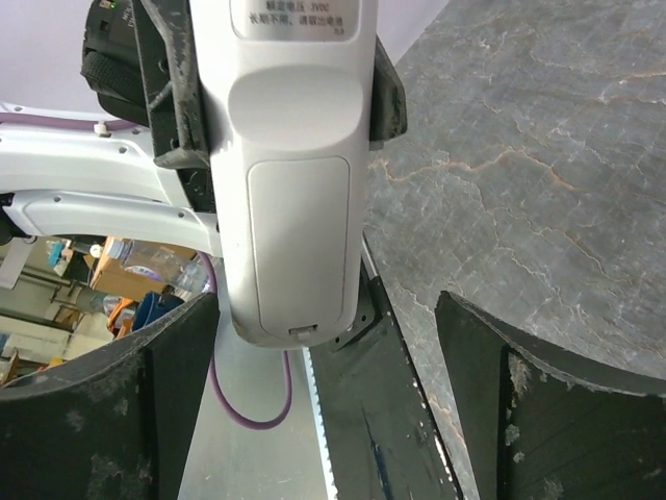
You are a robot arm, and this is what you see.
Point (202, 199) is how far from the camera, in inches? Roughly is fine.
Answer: 12 in
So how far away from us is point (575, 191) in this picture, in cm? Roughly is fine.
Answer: 30 cm
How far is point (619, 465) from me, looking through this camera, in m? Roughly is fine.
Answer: 0.06 m
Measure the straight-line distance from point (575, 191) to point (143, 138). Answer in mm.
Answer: 323 mm
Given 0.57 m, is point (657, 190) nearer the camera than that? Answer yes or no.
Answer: Yes
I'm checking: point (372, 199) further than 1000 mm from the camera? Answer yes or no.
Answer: No
